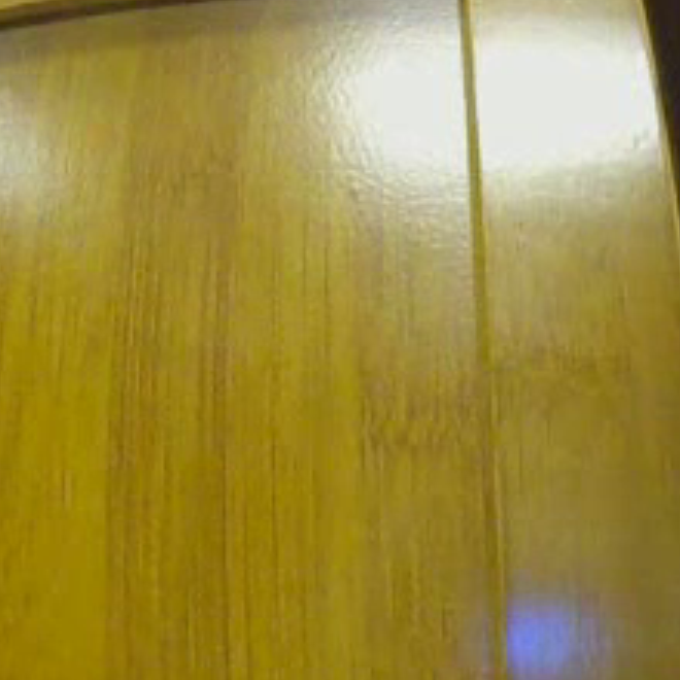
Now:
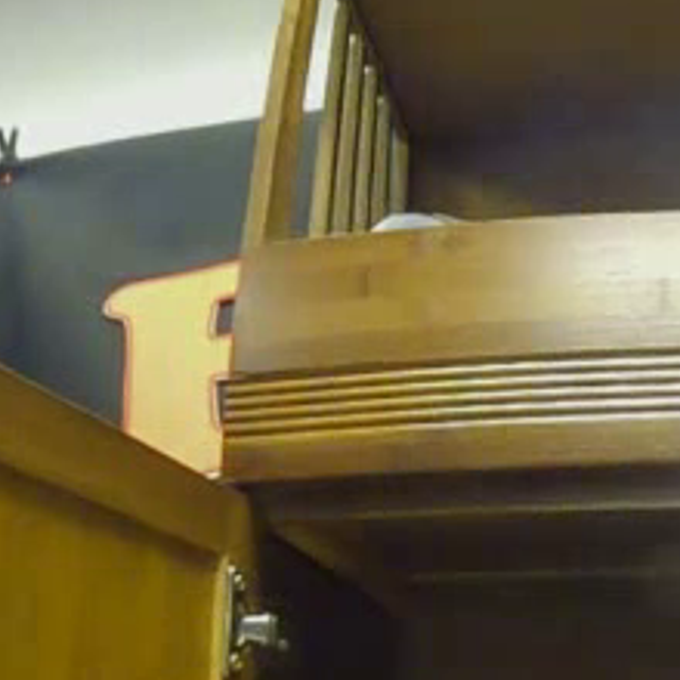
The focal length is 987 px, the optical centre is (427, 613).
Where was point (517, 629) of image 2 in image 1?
hidden
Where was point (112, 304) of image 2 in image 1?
out of view
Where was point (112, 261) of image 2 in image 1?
out of view
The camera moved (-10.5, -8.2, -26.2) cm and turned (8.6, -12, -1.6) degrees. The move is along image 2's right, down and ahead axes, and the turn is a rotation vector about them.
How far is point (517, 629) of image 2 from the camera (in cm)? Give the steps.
In image 1: hidden, so can't triangulate
Estimated depth ≈ 87.5 cm
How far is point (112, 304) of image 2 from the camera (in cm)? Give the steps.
In image 1: out of view, so can't triangulate
Estimated depth ≈ 123.9 cm
